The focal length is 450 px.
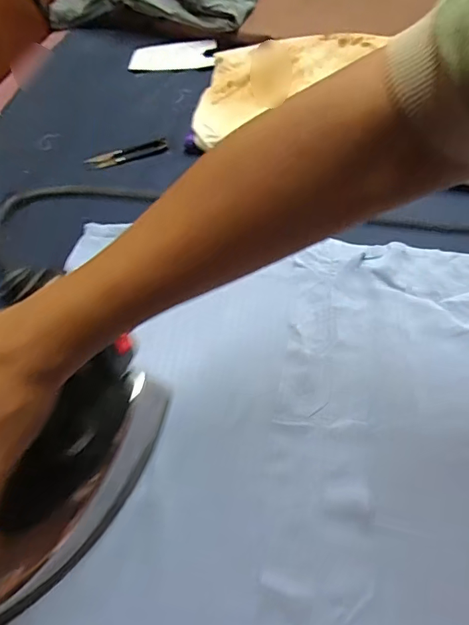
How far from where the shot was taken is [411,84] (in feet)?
0.602

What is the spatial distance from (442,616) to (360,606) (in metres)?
0.054

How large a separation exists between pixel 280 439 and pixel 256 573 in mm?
96

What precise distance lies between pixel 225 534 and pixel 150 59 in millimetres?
667

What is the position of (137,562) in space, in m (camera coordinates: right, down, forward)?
(-0.066, 0.174, 0.321)

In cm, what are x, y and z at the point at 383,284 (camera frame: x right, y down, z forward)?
(15.0, -2.8, 44.0)

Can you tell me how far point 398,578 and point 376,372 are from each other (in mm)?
158

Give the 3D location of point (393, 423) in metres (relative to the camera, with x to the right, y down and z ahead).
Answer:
(0.132, 0.092, 0.361)

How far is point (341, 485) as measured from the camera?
33.8cm

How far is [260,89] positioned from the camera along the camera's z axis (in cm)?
60.8

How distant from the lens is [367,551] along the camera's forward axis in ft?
1.019

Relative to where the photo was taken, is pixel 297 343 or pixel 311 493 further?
pixel 297 343

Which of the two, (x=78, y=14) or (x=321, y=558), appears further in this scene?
(x=78, y=14)

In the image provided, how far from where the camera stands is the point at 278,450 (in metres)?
0.357

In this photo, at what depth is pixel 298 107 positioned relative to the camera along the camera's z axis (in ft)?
0.685

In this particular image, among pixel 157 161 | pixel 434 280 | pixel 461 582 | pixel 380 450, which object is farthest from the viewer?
pixel 157 161

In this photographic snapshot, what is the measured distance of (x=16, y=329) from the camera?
0.768 ft

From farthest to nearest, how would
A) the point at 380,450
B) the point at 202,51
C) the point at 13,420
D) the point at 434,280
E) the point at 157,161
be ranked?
the point at 202,51
the point at 157,161
the point at 434,280
the point at 380,450
the point at 13,420

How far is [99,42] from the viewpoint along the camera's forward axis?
73.8cm

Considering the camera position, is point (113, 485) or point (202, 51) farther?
point (202, 51)

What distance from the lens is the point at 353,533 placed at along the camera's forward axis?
318 millimetres

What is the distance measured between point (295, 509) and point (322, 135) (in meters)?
0.261

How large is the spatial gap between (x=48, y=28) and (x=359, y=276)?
2.214ft
